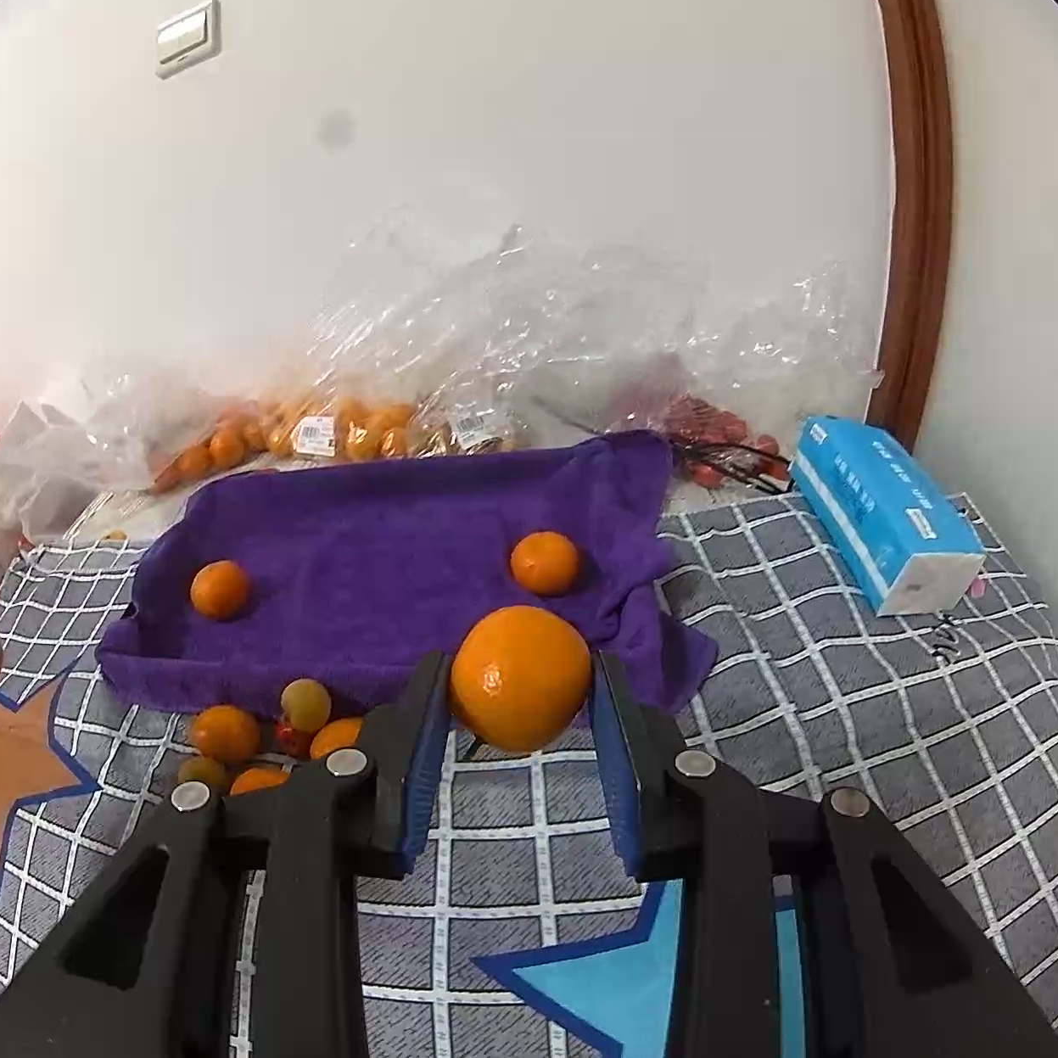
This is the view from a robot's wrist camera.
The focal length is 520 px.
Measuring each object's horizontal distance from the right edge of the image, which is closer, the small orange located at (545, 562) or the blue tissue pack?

the blue tissue pack

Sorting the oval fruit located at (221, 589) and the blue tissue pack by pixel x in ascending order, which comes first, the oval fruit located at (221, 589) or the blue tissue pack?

the oval fruit

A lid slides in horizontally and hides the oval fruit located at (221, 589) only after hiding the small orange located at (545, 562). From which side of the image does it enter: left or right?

right

